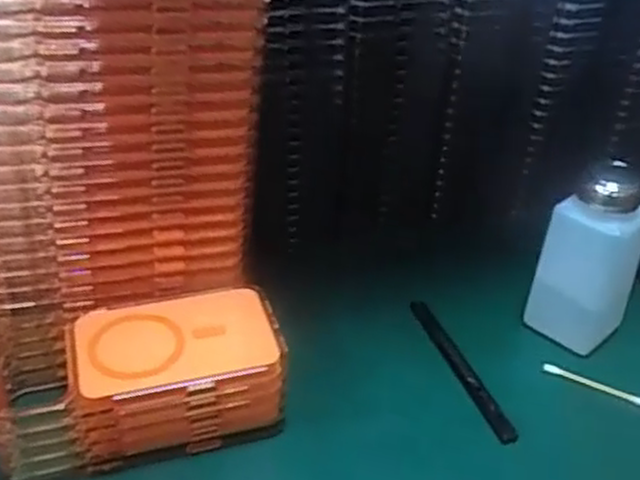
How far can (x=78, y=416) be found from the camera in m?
0.422

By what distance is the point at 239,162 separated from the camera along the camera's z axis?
47.0 centimetres

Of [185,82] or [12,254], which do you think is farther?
[12,254]

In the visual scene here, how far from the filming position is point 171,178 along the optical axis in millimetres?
459

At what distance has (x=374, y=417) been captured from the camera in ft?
1.602

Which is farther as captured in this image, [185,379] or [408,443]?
[408,443]

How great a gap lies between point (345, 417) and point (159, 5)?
0.877 ft

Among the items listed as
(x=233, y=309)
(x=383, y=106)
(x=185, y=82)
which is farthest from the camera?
(x=383, y=106)

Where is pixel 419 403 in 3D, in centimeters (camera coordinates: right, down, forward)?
(6.4, 10.5, 49.5)

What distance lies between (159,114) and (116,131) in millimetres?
89

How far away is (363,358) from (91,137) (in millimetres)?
222

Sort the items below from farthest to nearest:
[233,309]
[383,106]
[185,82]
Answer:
1. [383,106]
2. [233,309]
3. [185,82]

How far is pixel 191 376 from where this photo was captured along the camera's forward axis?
0.435 meters

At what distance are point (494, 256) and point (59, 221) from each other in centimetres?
38.2

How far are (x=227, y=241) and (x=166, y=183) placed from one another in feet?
0.191

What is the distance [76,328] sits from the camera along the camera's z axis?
0.464 metres

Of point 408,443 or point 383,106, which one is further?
point 383,106

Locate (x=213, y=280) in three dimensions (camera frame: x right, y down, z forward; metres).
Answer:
(-0.069, 0.026, 0.503)

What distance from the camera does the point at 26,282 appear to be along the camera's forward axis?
49.4cm

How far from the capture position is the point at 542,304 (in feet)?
1.796

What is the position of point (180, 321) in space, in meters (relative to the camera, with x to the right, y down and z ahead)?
(-0.085, 0.050, 0.472)

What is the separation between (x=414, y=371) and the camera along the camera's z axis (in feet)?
1.670

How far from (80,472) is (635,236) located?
38.4 cm
